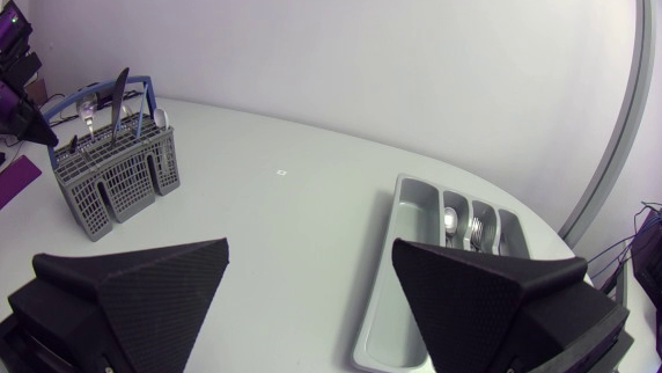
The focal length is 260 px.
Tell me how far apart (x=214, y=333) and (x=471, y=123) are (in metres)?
0.749

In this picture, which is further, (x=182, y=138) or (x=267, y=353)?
(x=182, y=138)

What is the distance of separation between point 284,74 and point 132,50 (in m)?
0.702

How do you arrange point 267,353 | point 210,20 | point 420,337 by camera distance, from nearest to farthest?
point 267,353 < point 420,337 < point 210,20

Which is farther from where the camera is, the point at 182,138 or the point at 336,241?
the point at 182,138

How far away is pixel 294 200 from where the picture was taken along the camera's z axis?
0.471m

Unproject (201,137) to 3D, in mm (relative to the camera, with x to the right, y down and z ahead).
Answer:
(-329, -125, 610)

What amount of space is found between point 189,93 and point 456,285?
97.6cm

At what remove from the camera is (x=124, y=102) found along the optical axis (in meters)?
0.756

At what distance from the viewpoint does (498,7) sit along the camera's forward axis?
0.454 m

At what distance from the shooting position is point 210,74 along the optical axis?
743 mm

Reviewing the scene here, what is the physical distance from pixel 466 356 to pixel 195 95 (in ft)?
3.193

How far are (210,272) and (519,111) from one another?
2.653 ft

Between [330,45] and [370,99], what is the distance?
18.3 centimetres

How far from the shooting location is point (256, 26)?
0.630 metres

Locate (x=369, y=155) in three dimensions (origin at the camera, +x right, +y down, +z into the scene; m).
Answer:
(0.099, -0.077, 0.661)

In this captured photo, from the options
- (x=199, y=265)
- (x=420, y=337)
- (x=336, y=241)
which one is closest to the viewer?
(x=199, y=265)

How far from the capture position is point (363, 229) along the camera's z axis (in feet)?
1.440

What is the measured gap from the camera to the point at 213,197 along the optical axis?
0.438 m

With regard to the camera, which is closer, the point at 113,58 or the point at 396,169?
the point at 396,169

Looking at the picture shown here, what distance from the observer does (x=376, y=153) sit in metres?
0.677

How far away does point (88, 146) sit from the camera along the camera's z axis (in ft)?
0.919

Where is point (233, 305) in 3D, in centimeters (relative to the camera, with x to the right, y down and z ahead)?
(-11.8, 14.8, 28.6)
